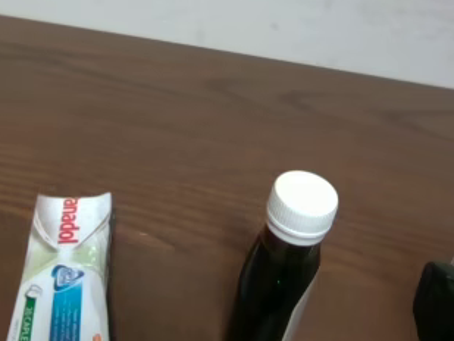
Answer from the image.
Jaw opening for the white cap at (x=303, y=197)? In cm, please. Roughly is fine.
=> 3 cm
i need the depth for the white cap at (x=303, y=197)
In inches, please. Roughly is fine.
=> 8 in
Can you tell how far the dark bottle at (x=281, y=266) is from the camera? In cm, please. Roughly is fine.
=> 22 cm
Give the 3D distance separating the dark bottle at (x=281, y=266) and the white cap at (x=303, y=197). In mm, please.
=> 35 mm
